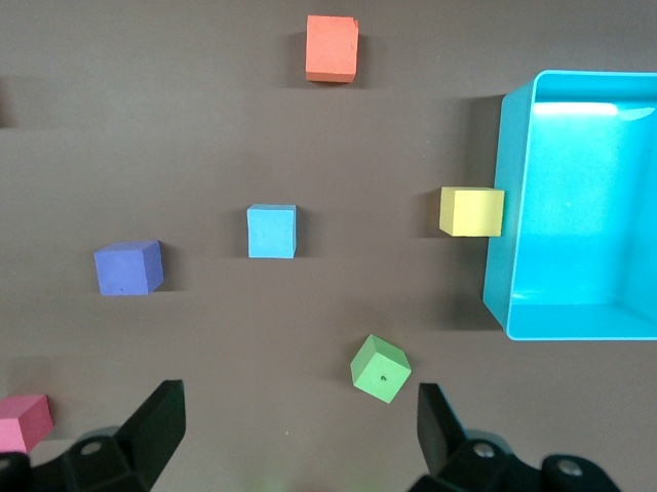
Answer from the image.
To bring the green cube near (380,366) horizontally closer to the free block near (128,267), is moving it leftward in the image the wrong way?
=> no
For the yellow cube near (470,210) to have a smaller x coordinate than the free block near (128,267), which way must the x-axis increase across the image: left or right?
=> left
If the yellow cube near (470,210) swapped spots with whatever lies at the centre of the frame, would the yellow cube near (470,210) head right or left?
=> left
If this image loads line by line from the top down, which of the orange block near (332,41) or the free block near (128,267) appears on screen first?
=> the orange block
